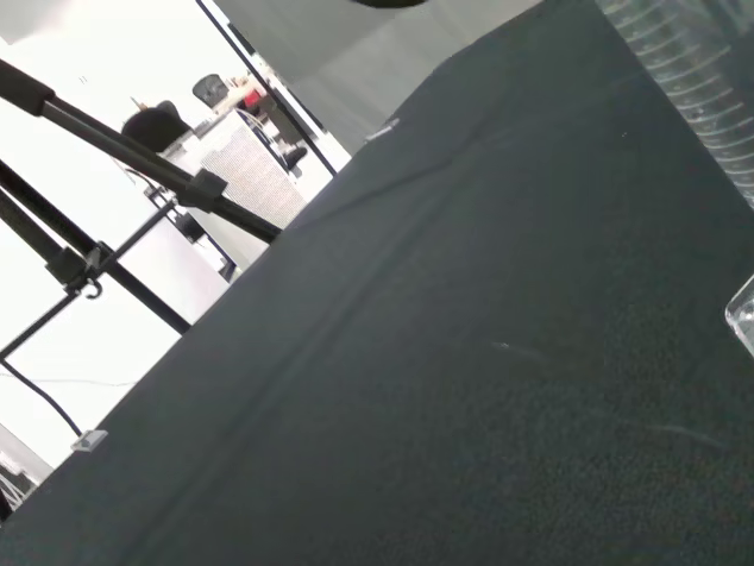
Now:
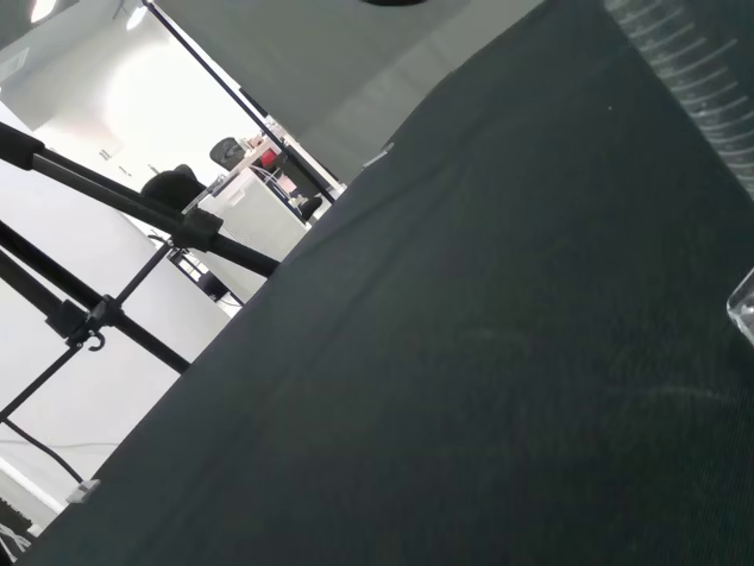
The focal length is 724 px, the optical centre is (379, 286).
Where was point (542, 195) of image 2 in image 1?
[556, 212]
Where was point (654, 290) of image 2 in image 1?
[661, 332]
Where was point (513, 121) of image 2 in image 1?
[525, 123]
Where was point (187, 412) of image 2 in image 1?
[195, 374]
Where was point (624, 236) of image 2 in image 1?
[635, 271]
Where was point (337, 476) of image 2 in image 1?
[360, 462]
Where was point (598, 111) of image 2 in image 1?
[612, 132]
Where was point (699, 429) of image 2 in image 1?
[697, 468]
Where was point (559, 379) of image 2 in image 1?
[572, 403]
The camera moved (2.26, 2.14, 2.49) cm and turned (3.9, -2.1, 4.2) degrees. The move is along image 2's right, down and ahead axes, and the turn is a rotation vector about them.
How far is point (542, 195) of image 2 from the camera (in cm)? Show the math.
Match in image 1: (556, 212)
Lens distortion: small
Corrected for the turn = (556, 212) rotated by (-3.9, 2.1, -4.2) degrees = (579, 247)
Disparity in y = 247 - 195 = 52 px
Pixels from centre = 247 - 286 = -39 px
Depth = (focal length · move down - pixels from centre · move ahead) / disparity = (724 · 2.14 - (-39) · 2.49) / 52 = (1549.36 - (-97.11)) / 52 = 1646.47 / 52 = 31.7 cm
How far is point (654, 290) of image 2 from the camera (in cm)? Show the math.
Match in image 1: (661, 332)
Lens distortion: small
Corrected for the turn = (661, 332) rotated by (-3.9, 2.1, -4.2) degrees = (698, 361)
Disparity in y = 361 - 290 = 71 px
Pixels from centre = 361 - 286 = 75 px
Depth = (focal length · move down - pixels from centre · move ahead) / disparity = (724 · 2.14 - 75 · 2.49) / 71 = (1549.36 - 186.75) / 71 = 1362.61 / 71 = 19.2 cm
